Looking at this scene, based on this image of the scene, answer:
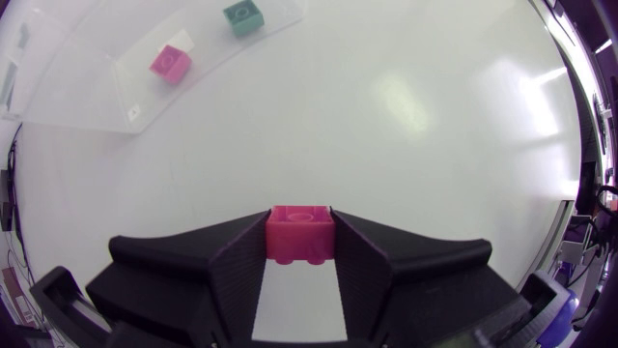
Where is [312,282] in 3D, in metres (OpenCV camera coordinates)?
(0.011, 0.110, 0.170)

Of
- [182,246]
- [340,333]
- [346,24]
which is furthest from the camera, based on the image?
[346,24]

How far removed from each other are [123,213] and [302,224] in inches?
8.48

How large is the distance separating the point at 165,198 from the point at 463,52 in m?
0.38

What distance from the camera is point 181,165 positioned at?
0.18 metres

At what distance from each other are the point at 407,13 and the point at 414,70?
8.9 centimetres

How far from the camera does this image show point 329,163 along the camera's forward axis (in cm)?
18.2

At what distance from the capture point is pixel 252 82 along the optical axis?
0.625ft

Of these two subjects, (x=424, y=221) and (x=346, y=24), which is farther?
(x=346, y=24)

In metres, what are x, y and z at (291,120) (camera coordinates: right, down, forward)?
(-0.008, -0.032, 0.186)

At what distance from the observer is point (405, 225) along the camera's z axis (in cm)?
17.5

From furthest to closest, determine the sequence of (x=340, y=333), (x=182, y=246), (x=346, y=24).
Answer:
(x=346, y=24) > (x=340, y=333) > (x=182, y=246)

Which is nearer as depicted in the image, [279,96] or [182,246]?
[182,246]

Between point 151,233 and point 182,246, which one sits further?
point 151,233

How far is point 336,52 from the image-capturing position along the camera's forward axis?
0.636 feet

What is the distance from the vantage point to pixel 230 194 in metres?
0.18

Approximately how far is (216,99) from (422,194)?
0.21 metres

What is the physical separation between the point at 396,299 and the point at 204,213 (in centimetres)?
17.7

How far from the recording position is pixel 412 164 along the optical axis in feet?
0.59

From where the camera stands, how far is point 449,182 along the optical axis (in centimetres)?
17.9

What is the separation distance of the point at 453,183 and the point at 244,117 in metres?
0.21

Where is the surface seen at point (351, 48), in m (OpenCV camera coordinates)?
(0.051, -0.108, 0.195)

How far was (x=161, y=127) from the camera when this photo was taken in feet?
0.61
